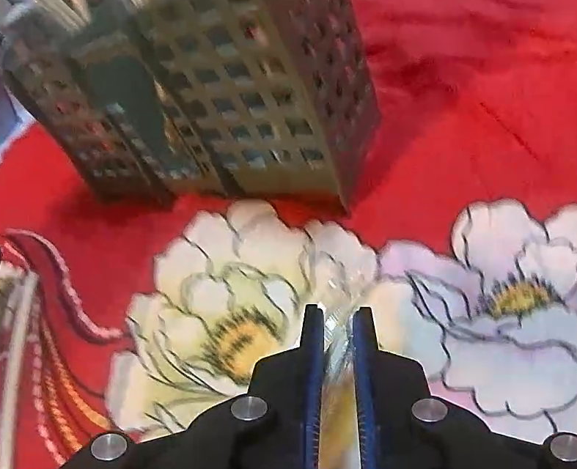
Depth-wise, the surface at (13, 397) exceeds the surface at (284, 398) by 0.103 metres.
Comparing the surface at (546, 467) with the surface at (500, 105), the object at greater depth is the surface at (500, 105).
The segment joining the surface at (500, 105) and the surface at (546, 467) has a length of 0.160 metres.
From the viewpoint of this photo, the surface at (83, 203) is 0.274 metres away.
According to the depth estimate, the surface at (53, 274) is 0.240 metres from the camera.
